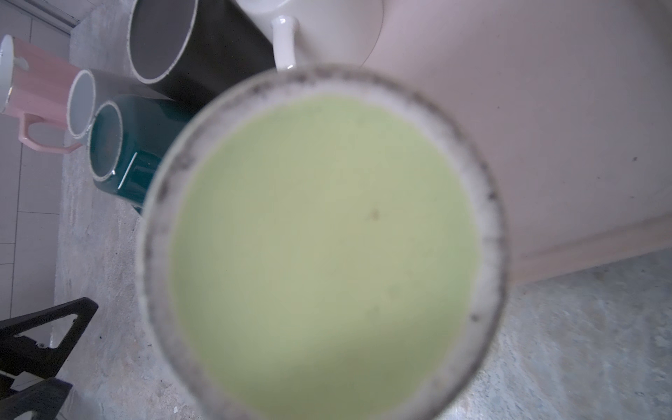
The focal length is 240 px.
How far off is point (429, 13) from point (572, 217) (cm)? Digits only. 15.3
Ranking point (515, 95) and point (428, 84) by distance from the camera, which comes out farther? point (428, 84)
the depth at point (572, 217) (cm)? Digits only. 12.9
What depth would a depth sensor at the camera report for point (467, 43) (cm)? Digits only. 15.5
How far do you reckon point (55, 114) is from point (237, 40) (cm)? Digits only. 30.8
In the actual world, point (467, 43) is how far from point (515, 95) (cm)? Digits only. 4.6
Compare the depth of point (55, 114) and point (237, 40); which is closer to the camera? point (237, 40)
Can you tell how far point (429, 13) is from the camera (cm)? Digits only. 16.6
